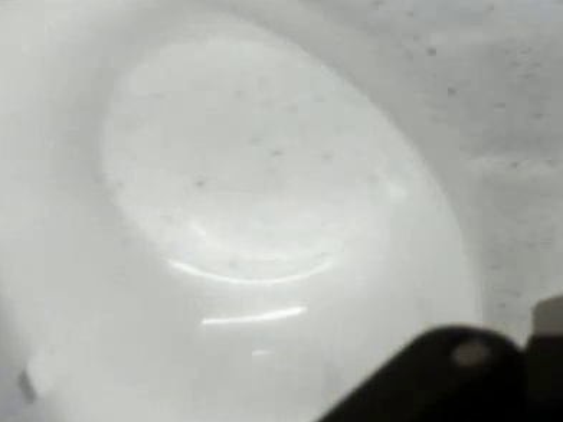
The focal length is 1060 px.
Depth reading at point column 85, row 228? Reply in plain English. I'd say 42.8 centimeters.
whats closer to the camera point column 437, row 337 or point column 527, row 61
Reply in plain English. Point column 437, row 337 is nearer.
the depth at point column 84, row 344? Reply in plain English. 42.5 centimeters from the camera.
